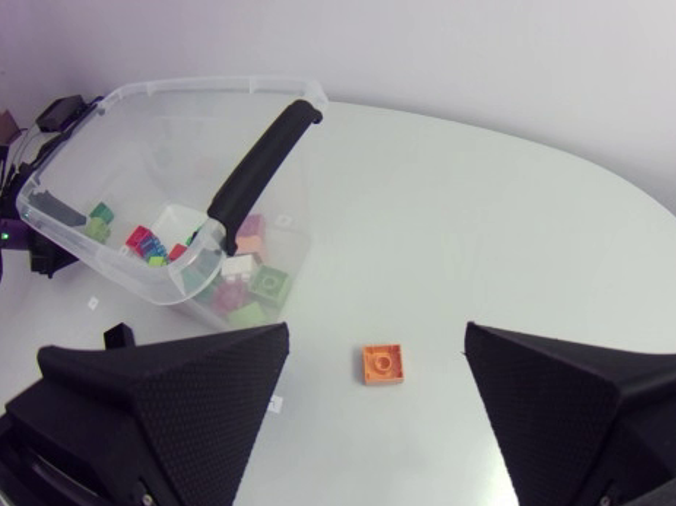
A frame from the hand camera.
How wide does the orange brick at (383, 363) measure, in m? 0.034 m
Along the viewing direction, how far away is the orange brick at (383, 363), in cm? 27.3 cm
